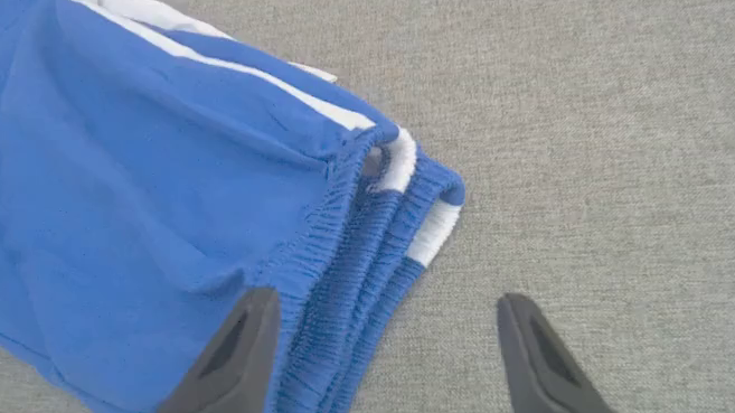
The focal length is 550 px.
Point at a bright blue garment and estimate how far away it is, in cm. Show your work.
Position in the image: (121, 170)
Endpoints: (40, 370), (239, 42)
Size in pixels = √((239 - 40)² + (370 - 42)²) = 384 px
True size ≈ 14.4 cm
Distance from the camera = focal length · true size / size in pixels = 550 · 14.4 / 384 = 20.6 cm
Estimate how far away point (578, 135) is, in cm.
18.7
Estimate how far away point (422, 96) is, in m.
0.211
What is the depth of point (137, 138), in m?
0.217
